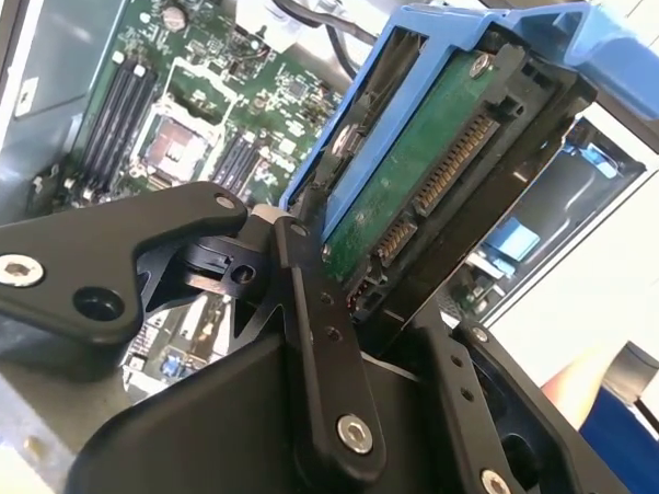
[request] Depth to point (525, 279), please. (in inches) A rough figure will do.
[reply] About 14 in from the camera.
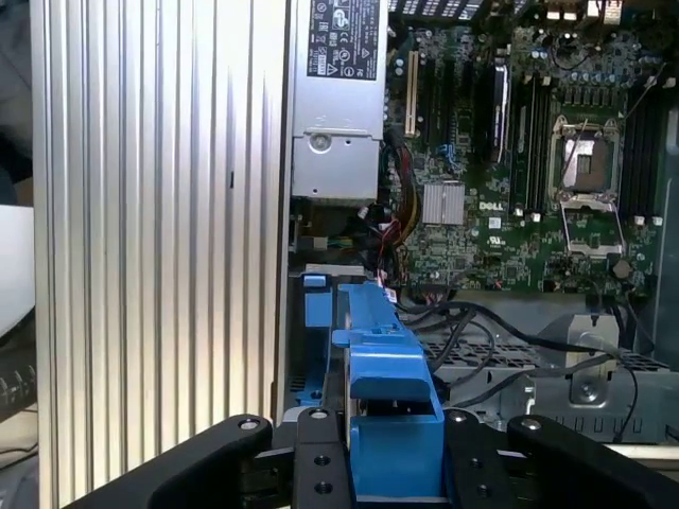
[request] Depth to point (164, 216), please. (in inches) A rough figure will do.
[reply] About 19 in from the camera.
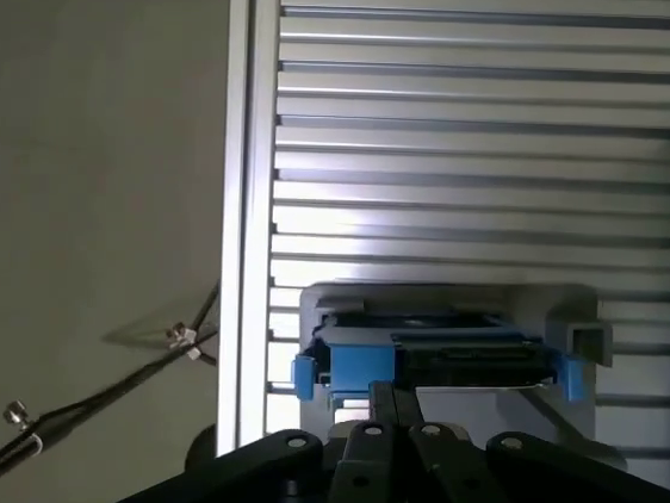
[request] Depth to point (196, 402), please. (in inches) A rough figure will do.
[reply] About 46 in from the camera.
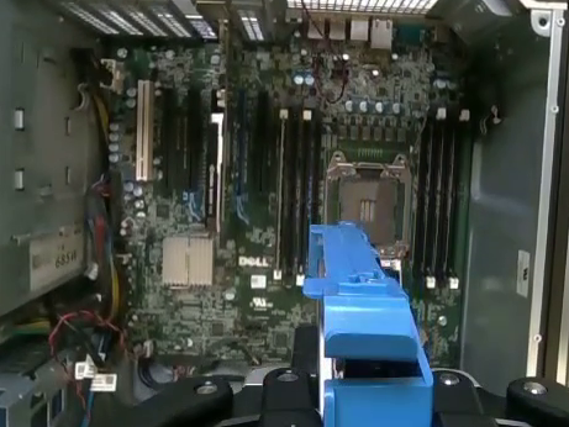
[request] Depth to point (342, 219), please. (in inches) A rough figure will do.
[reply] About 17 in from the camera.
